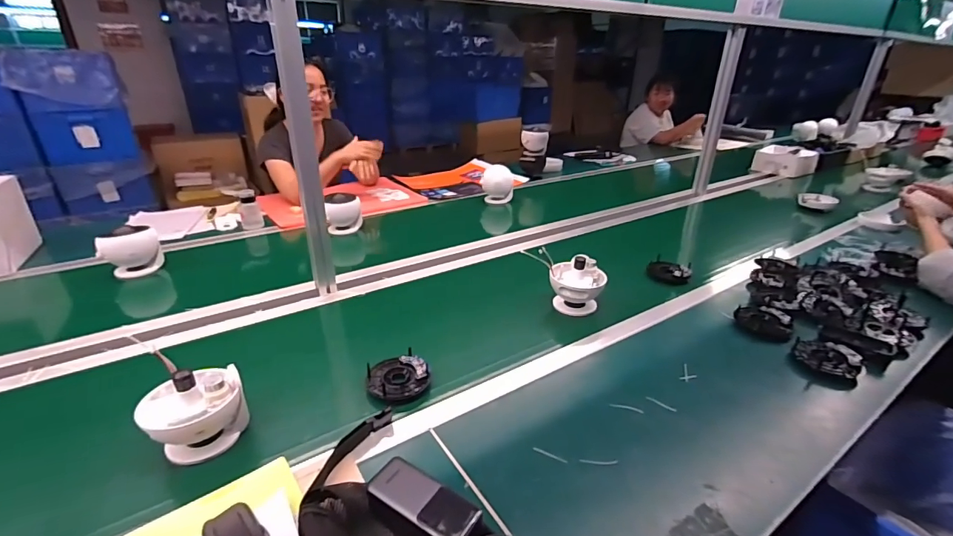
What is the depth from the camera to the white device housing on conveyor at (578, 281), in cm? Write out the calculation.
Opposite edges: (578, 254), (578, 316)
Real size parallel to the image plane ≈ 13.2 cm
Apparent size = 316 − 254 = 62 px
Focal length ≈ 440 px
Depth = focal length × real size ÷ apparent size = 440 × 13.2 ÷ 62 = 93.7 cm
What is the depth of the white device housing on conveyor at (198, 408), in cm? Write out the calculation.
Opposite edges: (133, 414), (249, 414)
Real size parallel to the image plane ≈ 15.8 cm
Apparent size = 249 − 133 = 116 px
Depth = focal length × real size ÷ apparent size = 440 × 15.8 ÷ 116 = 59.9 cm
